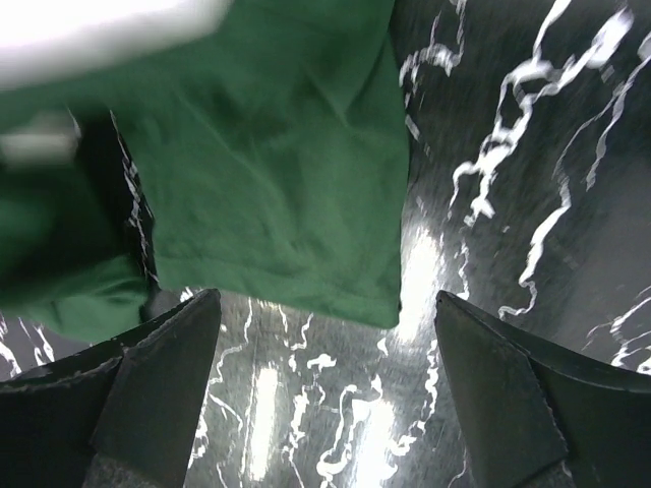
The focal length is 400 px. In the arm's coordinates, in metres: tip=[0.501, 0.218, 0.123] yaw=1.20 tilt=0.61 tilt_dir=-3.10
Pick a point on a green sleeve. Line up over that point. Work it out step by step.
Green sleeve: at (275, 173)
Where the gripper would land: (374, 227)
Error right in the picture ≈ -0.064 m
Error up in the picture ≈ 0.032 m
Picture right, in the arm's axes = (cos(yaw), sin(yaw)) = (cos(1.20), sin(1.20)) = (0.362, 0.932)
Picture up, in the arm's axes = (-sin(yaw), cos(yaw)) = (-0.932, 0.362)
Move = error right × picture right + error up × picture up = -0.064 × (0.362, 0.932) + 0.032 × (-0.932, 0.362) = (-0.053, -0.048) m
Target = tip + move = (0.501, 0.218) + (-0.053, -0.048) = (0.448, 0.170) m
Distance to move = √((-0.053)² + (-0.048)²) = 0.072 m
Lined up already (within 0.02 m)? 0.072 ≥ 0.02, so no
